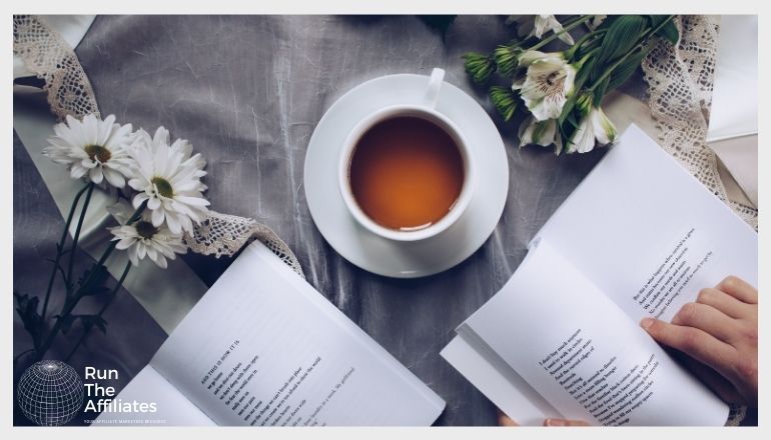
The open book located at x=273, y=362 sits 46.5 centimeters from the camera.
The true width of the white teacup is 8.9 centimeters.
The true width of the bouquet of flowers located at x=138, y=212 is 12.1 centimeters.
